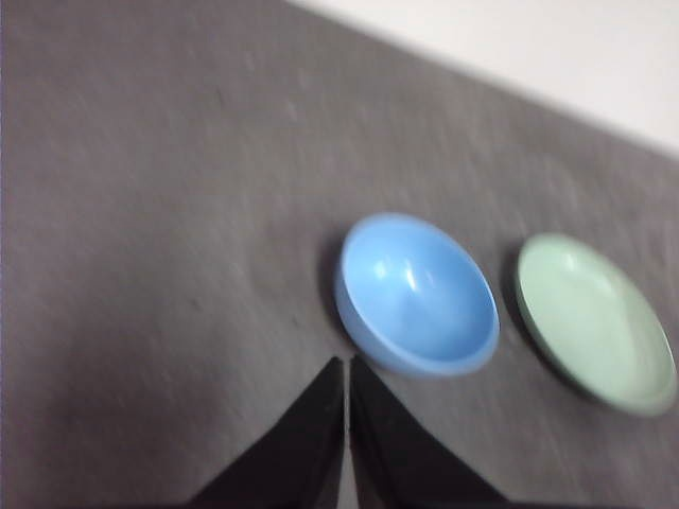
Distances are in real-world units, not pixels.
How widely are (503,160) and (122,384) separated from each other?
1.742 feet

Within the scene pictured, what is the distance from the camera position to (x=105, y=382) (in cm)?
27.8

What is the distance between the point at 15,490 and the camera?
0.232 metres

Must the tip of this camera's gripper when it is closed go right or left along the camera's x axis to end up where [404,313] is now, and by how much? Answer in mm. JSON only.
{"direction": "right", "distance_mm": 46}

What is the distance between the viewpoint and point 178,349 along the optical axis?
30.6 centimetres

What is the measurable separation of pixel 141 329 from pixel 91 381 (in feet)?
0.136

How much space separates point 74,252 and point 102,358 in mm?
76

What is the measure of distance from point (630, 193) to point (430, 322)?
1.802 ft

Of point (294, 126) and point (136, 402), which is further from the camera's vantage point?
point (294, 126)

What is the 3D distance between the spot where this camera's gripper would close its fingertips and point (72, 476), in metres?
0.204

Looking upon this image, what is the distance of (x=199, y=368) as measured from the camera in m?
0.306

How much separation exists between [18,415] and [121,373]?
0.053 meters

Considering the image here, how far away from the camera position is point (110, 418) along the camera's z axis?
0.268 meters

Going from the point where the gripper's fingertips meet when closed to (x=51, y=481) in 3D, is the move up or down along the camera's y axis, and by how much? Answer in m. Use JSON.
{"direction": "down", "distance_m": 0.084}

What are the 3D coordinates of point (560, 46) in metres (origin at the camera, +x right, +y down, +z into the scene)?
(0.340, -0.334, 0.773)

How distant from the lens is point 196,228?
365mm

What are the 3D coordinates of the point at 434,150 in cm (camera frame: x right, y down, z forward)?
(10.4, -12.6, 57.8)

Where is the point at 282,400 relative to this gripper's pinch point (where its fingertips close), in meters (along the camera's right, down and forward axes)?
(-0.044, 0.066, 0.195)

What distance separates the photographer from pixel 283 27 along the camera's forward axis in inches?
22.90

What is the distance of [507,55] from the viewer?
0.780 meters

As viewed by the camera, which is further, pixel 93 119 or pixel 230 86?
pixel 230 86

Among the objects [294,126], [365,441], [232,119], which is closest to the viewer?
[365,441]

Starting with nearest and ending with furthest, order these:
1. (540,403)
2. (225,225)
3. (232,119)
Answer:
(225,225) → (540,403) → (232,119)

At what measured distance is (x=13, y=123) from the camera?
0.345 metres

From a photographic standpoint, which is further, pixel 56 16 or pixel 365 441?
pixel 56 16

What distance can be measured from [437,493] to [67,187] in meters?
0.349

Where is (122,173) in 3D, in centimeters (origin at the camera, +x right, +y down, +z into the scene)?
(-16.8, -6.1, 36.3)
